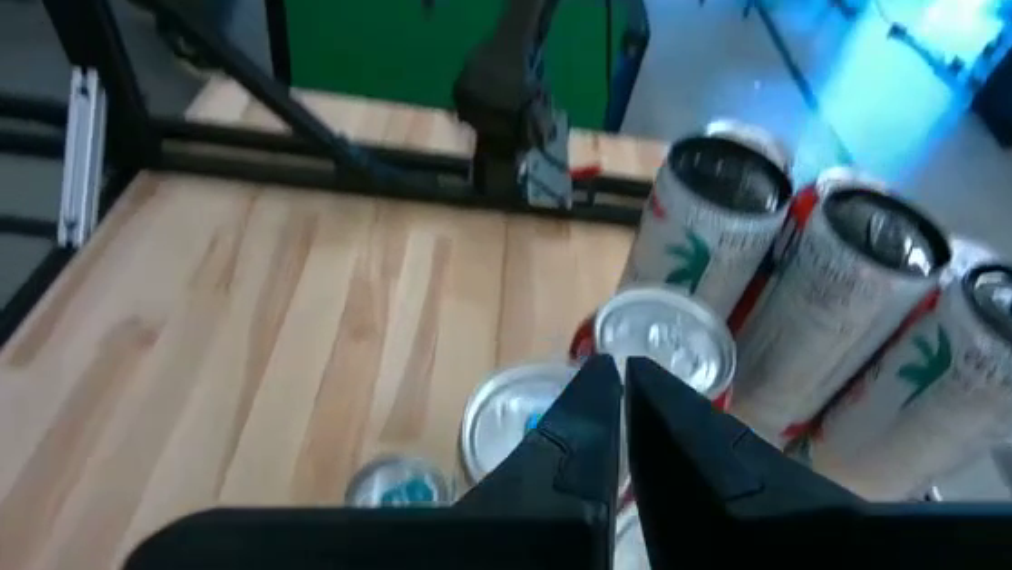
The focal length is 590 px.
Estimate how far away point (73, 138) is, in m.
0.52
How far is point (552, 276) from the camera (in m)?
0.60
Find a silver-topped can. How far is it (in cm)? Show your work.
Pixel: (1002, 351)
Endpoints: (907, 335), (987, 445)
Span in pixels = sqrt((987 - 907)**2 + (445 - 335)**2) = 136 px
Actual span ~ 5.2 cm
Distance from the camera = focal length * actual span / span in pixels = 590 * 5.2 / 136 = 22.6 cm
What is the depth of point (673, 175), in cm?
24.6
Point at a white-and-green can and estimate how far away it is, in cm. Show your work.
Pixel: (715, 207)
Endpoints: (652, 195), (775, 234)
Span in pixels = sqrt((775 - 652)**2 + (234 - 195)**2) = 129 px
Actual span ~ 5.4 cm
Distance from the camera = focal length * actual span / span in pixels = 590 * 5.4 / 129 = 24.7 cm
